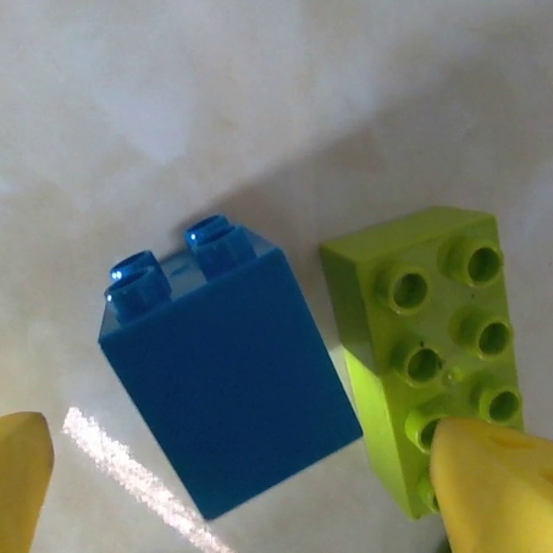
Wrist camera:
(1) With only leftward moves allowed in the camera's view, which of the lime brick at x=429, y=346 or the blue brick at x=221, y=388 should be moved to close the gap between them?
Solution: the lime brick
(2) For someone standing behind the camera and facing the same way, is the blue brick at x=221, y=388 to their left or right of the lime brick at x=429, y=346?
Solution: left
